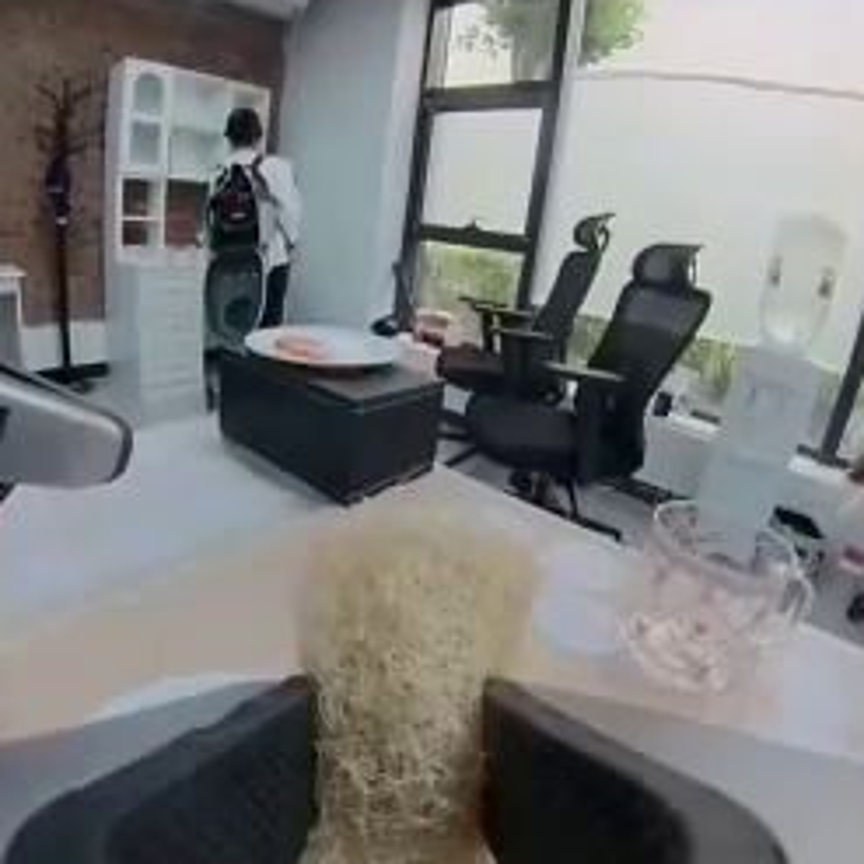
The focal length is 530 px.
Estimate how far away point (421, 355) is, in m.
2.93
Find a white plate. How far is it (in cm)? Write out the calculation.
Pixel: (344, 351)
Endpoints: (250, 348), (397, 348)
Apparent size = 397 − 250 = 147 px
Physical size ≈ 14.0 cm
Distance from the camera = focal length × physical size ÷ apparent size = 530 × 14.0 ÷ 147 = 50.5 cm
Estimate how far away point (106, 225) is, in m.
2.64
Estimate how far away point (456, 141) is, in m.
2.87
